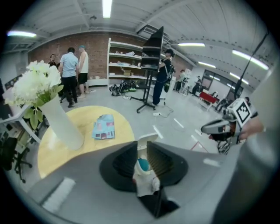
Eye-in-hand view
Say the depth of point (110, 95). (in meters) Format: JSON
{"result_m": 2.17}
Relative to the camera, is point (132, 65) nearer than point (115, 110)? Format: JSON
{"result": false}
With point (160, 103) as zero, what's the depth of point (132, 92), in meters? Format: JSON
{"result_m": 0.40}
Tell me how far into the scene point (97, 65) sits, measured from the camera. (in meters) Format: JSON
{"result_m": 2.28}
